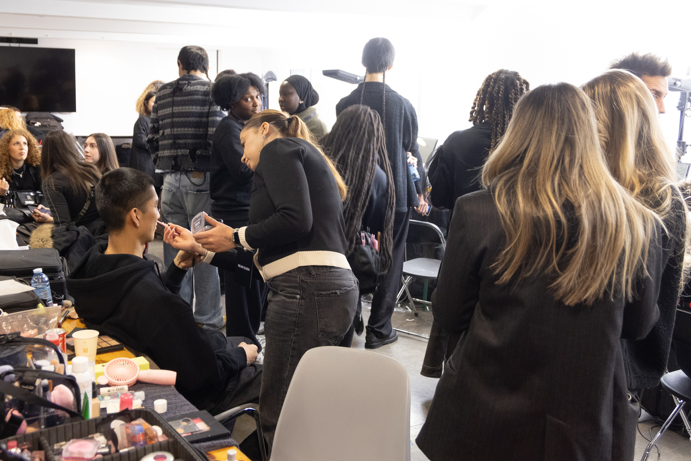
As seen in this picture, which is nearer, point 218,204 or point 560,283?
point 560,283

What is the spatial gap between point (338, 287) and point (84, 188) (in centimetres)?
222

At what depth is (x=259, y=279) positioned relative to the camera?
3616 millimetres

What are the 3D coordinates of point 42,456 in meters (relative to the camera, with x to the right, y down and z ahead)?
(-0.60, 0.44, 1.30)

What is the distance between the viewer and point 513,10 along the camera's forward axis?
6239 millimetres

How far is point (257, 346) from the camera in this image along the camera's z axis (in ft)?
8.59

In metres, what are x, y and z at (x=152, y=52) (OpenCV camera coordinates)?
(-4.34, -4.00, 14.33)

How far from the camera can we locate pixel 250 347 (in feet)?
8.41

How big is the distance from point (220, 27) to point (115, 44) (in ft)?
16.8

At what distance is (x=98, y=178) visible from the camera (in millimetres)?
3934

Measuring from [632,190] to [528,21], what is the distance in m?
4.83

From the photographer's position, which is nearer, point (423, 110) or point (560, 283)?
point (560, 283)

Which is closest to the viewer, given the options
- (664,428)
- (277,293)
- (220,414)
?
(220,414)

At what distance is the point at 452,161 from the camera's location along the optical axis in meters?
3.32

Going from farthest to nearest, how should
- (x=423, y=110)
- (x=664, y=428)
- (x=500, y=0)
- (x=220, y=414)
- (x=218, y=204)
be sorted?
(x=423, y=110), (x=500, y=0), (x=218, y=204), (x=664, y=428), (x=220, y=414)

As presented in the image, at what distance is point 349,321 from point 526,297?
0.99m

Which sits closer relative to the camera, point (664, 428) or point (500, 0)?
point (664, 428)

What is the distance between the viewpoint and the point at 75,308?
2401 millimetres

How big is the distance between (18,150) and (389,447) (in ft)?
12.7

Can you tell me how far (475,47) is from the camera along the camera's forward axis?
21.8 ft

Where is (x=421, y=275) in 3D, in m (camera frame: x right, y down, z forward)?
(0.47, 0.28, 4.26)

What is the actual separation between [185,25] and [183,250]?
7.36 meters

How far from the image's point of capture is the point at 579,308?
150cm
